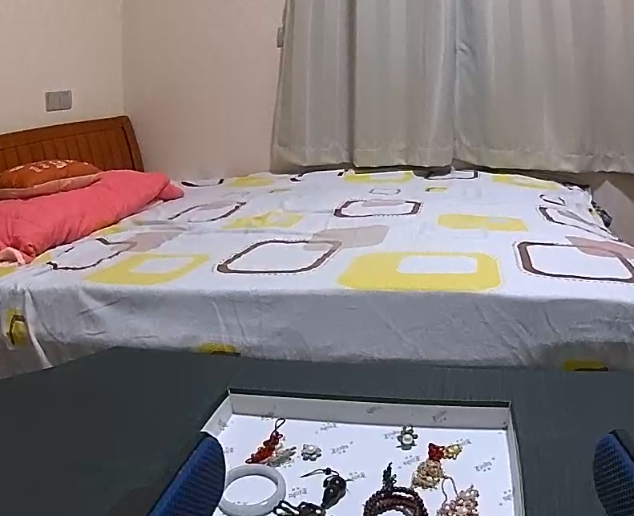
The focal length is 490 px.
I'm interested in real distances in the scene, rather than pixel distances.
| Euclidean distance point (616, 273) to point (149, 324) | 0.819 metres |
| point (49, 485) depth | 0.455 metres |
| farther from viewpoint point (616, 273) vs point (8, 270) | point (8, 270) |
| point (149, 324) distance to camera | 0.850 metres |
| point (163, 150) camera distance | 2.399 metres |
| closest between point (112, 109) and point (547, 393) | point (547, 393) |
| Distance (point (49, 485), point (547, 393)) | 0.614 metres |
